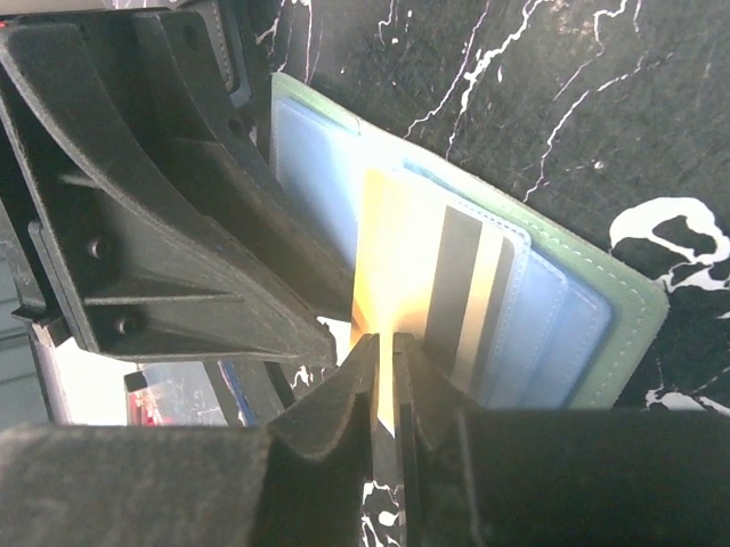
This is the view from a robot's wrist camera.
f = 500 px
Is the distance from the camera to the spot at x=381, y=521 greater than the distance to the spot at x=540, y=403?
no
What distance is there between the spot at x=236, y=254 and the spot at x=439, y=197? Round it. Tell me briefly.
Best guess: 0.06 m.
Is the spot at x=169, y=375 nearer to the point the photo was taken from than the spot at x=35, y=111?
no
